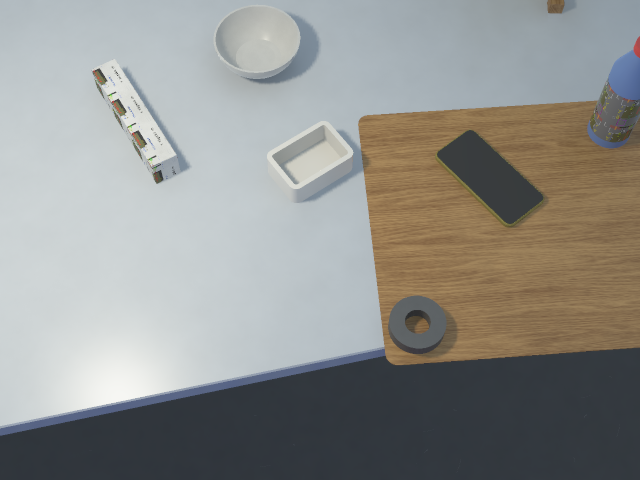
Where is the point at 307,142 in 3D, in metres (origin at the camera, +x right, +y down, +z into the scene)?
(-0.017, -0.133, 1.324)

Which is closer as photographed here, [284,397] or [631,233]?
[631,233]

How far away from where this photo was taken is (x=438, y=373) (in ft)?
7.177

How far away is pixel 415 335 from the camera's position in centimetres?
118.7

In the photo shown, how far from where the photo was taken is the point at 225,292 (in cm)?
123.5

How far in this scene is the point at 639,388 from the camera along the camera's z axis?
217.2cm

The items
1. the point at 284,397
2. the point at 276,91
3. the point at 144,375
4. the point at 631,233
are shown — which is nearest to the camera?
the point at 144,375

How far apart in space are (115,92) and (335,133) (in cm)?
30.6

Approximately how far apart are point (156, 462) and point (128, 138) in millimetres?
972

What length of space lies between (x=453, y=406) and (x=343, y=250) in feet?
3.251

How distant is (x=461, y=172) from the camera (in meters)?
1.310

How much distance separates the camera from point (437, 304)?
3.957 feet

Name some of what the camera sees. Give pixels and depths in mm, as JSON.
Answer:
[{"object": "box", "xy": [136, 121], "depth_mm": 1305}]

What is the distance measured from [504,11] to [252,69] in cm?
39.0

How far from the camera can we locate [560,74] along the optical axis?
140.1 centimetres

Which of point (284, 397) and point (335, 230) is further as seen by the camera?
point (284, 397)

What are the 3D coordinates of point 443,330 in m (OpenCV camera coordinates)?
(0.151, 0.111, 1.190)

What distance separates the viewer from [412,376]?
2184mm
